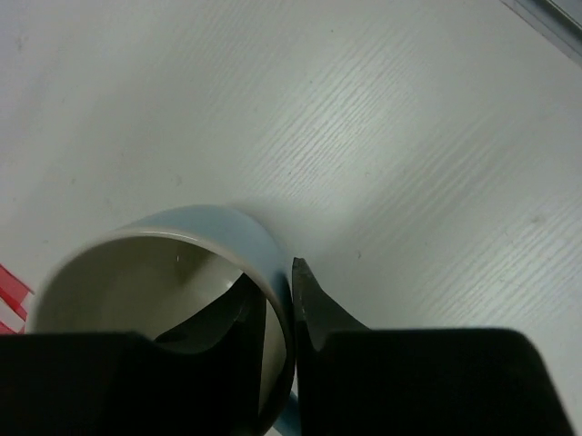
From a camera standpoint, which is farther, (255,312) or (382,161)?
(382,161)

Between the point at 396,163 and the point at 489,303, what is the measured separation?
0.091 m

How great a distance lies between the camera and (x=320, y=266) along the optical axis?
206mm

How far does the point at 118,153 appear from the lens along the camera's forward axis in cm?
22.1

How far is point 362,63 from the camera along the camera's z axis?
190 mm

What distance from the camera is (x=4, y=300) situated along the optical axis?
0.244 m

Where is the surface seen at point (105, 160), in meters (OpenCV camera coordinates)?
(-0.117, -0.038, 0.223)

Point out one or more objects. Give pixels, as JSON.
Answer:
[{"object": "blue mug", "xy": [174, 238]}]

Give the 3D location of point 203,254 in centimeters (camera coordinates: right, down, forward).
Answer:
(-4.2, 1.6, 17.1)

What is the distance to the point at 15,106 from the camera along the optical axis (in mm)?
231

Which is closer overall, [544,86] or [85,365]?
[85,365]

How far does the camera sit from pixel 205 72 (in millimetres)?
206

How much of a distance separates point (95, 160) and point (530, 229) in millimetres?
254

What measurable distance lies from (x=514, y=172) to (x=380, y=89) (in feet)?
0.266

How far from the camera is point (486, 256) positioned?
18.9cm

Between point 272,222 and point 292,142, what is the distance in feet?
0.155

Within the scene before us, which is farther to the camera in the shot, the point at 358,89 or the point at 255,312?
the point at 358,89

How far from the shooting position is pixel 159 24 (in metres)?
0.208
